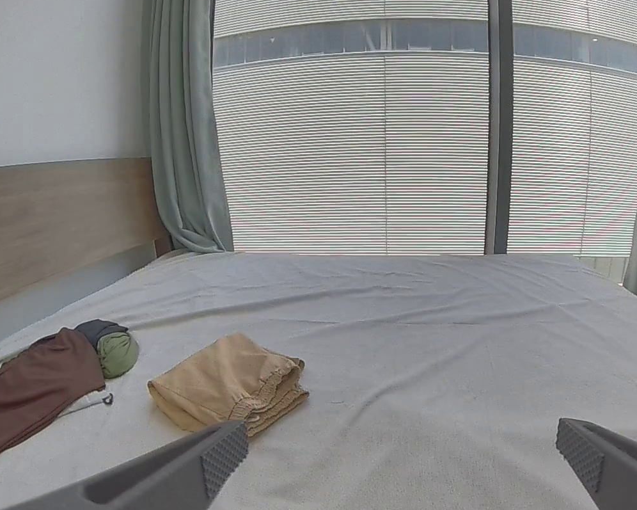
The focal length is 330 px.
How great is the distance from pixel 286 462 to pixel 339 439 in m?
0.08

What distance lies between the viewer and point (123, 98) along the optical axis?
55.19 inches

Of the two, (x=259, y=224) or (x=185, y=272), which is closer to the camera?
(x=185, y=272)

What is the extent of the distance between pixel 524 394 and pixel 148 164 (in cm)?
173.6

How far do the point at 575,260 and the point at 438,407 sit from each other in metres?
1.16

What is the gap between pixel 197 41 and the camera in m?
1.39

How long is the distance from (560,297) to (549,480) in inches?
27.85

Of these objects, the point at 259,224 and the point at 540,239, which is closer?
the point at 540,239

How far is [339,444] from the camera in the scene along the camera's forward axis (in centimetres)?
44.6

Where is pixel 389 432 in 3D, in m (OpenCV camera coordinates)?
(0.095, 0.266, 0.449)

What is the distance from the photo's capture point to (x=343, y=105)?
1.47m

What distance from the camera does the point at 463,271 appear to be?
1.14 meters

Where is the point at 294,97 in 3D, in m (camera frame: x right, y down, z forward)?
(-0.135, -0.739, 1.506)

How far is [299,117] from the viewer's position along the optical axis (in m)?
1.52

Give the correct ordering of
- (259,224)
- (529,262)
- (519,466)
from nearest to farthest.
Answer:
(519,466) → (529,262) → (259,224)

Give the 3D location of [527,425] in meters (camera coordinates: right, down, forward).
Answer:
(0.304, 0.264, 0.399)

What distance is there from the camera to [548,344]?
23.54 inches

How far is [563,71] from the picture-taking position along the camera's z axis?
1091 mm

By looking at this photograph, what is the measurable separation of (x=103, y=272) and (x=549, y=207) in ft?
6.43

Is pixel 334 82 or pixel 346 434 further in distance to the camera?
pixel 334 82

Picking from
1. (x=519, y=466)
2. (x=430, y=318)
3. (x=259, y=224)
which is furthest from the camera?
(x=259, y=224)

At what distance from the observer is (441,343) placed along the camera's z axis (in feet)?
2.23

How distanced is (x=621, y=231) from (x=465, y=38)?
1205mm
